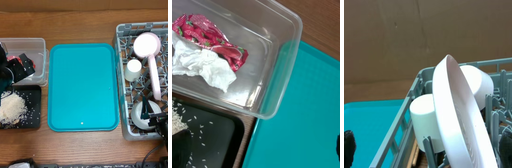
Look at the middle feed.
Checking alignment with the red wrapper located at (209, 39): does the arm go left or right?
left
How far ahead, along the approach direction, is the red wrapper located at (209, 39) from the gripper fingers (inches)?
7.9in
